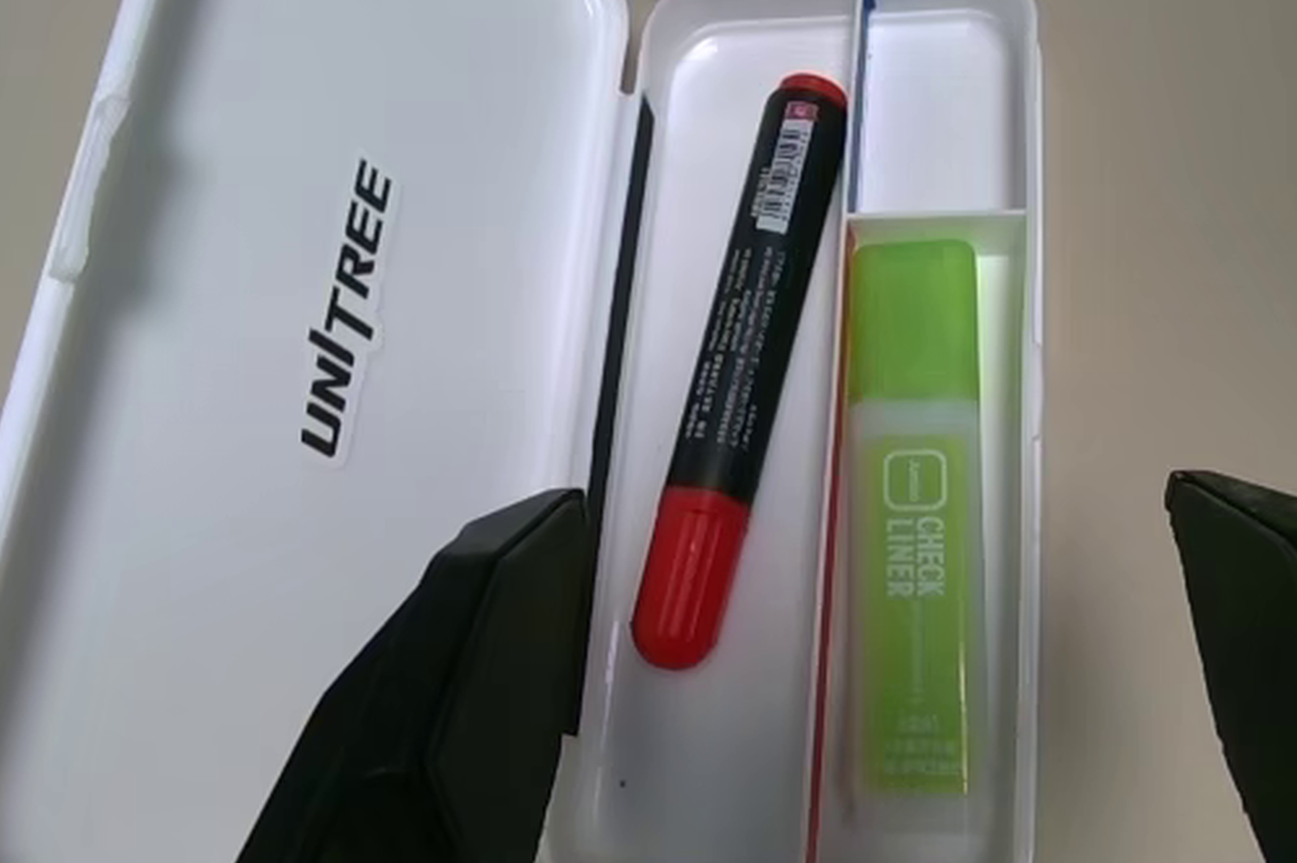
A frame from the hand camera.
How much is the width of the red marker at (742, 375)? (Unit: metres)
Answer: around 0.017 m
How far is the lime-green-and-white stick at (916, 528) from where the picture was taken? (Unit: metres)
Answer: around 0.190 m
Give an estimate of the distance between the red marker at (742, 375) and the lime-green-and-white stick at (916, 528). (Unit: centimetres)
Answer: around 4.5 cm
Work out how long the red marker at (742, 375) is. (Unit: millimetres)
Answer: around 126 mm
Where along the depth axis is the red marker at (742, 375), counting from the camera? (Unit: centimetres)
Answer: around 20.0 cm
